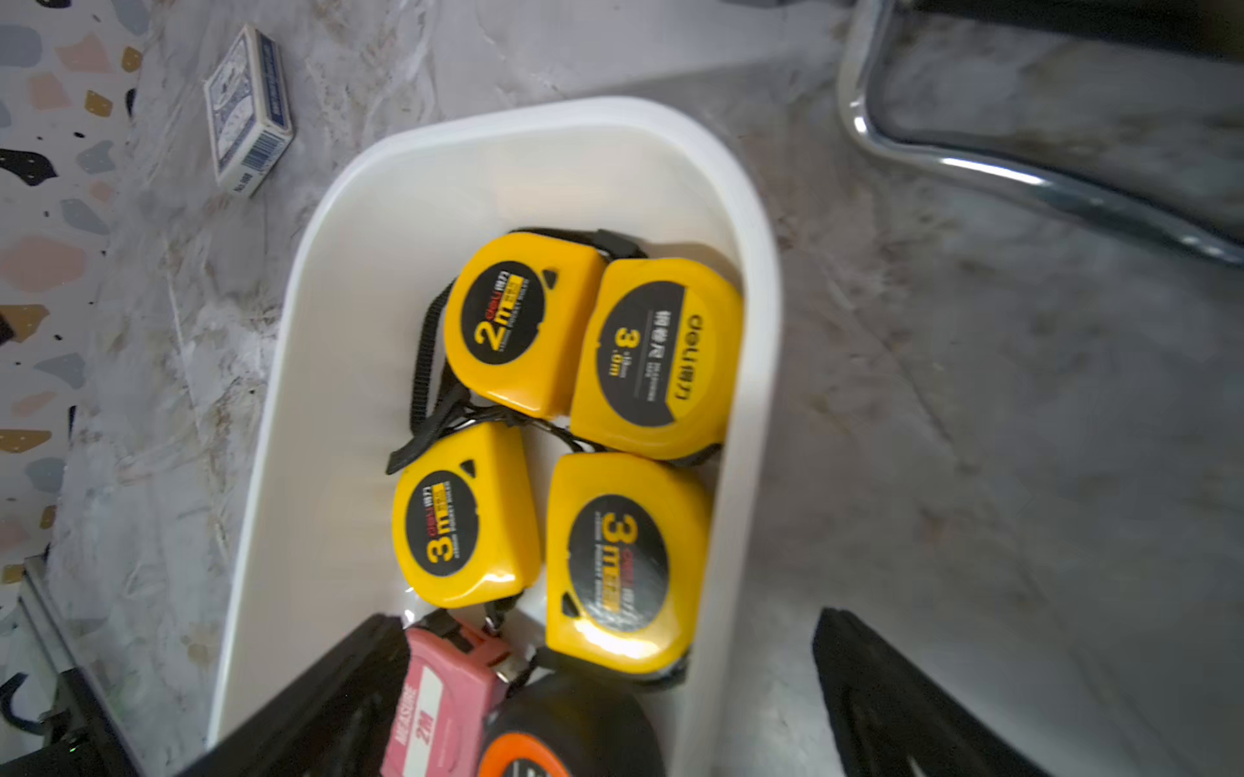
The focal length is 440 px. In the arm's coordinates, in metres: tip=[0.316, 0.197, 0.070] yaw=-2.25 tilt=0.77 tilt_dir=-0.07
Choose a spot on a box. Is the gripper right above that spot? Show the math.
Box: at (243, 90)
Going straight down, the gripper lands at: (661, 601)
Offset right in the picture: about -0.299 m
Offset up in the picture: about 0.262 m
Picture right, in the arm's axes = (cos(yaw), sin(yaw)) = (cos(-2.25), sin(-2.25)) = (-0.628, -0.778)
Picture up, in the arm's axes = (-sin(yaw), cos(yaw)) = (0.778, -0.628)
Move = offset right * picture right + offset up * picture up = -0.299 * (-0.628, -0.778) + 0.262 * (0.778, -0.628) = (0.392, 0.068) m
Goal = tip + move = (0.316, 0.197) + (0.392, 0.068) = (0.708, 0.265) m
Length of the move = sqrt(0.392^2 + 0.068^2) = 0.398 m
Lined up (within 0.02 m)? 0.398 >= 0.02, so no
